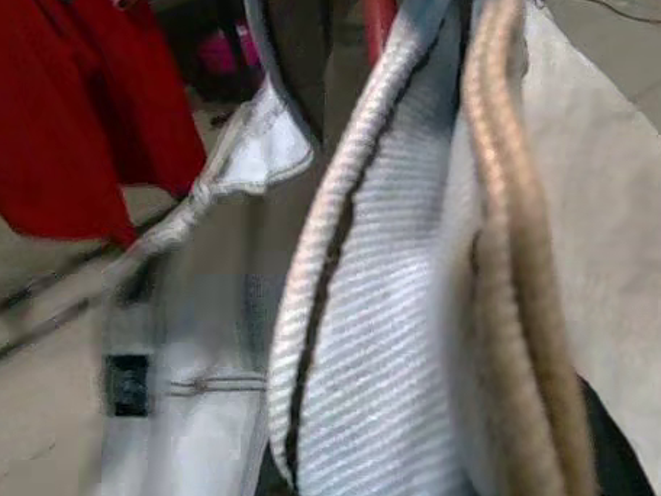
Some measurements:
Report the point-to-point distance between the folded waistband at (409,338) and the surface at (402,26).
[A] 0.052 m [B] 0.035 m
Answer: B
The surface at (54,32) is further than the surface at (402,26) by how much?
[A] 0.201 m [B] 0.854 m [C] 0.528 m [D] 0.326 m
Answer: B
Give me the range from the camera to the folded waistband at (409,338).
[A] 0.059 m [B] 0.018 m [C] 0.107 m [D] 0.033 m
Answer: A
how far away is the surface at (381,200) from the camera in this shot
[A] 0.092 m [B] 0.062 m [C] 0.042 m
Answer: B
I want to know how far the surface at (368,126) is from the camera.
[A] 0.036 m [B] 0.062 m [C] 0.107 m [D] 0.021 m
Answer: B
